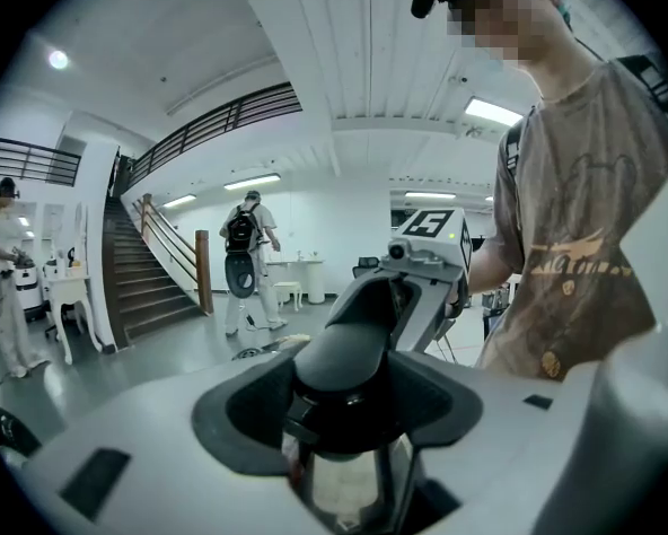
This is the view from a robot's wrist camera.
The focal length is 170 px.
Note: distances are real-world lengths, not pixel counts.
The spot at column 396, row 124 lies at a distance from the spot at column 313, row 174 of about 6.3 feet.
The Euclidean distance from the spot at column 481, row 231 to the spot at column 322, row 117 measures 18.8 feet.
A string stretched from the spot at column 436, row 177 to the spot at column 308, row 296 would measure 12.4 feet.
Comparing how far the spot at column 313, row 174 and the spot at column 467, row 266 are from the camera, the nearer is the spot at column 467, row 266.
